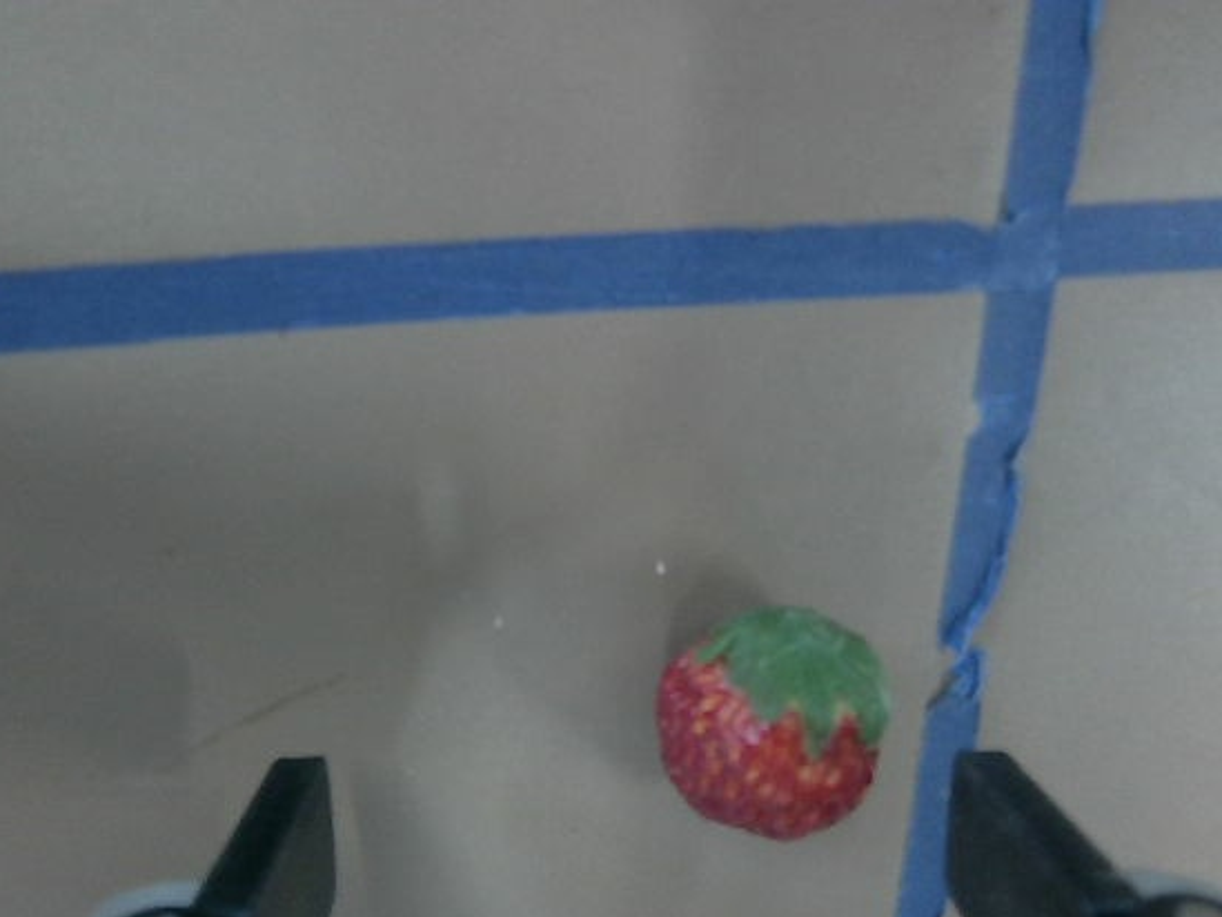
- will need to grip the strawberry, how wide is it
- Looks like 0.033 m.
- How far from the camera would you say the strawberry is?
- Depth: 0.151 m.
